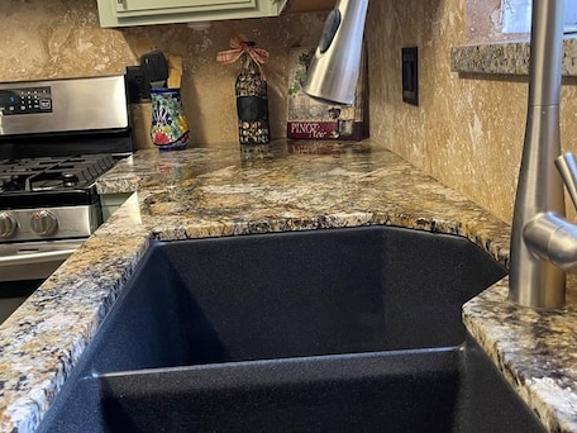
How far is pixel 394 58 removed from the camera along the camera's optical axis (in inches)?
63.3

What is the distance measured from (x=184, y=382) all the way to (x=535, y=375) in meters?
0.34

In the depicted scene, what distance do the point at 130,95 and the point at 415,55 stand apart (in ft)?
3.82

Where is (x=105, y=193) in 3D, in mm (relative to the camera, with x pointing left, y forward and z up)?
(468, 1586, 60)

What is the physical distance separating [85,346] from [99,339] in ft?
0.16

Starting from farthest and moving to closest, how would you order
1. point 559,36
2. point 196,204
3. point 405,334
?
1. point 196,204
2. point 405,334
3. point 559,36

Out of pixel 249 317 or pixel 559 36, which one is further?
pixel 249 317

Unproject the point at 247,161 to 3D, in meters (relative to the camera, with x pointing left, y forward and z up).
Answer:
(0.12, 1.78, 0.16)

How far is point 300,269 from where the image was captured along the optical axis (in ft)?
3.48

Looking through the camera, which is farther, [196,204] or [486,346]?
[196,204]

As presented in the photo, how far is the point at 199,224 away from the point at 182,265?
0.07 m

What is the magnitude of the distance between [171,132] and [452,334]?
1.41 metres

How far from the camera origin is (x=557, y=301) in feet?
2.00

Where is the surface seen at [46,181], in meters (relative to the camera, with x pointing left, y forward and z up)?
(0.66, 1.70, 0.10)

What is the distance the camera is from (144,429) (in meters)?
0.65

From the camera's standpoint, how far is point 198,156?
196 centimetres

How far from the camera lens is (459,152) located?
3.72 ft

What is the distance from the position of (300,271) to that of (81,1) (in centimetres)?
158

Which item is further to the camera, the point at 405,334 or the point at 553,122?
the point at 405,334

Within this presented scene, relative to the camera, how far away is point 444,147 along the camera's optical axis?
4.03 ft

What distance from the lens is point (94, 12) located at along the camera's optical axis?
2.17m

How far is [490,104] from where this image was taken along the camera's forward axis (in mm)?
960

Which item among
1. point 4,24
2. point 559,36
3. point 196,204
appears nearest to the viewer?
point 559,36
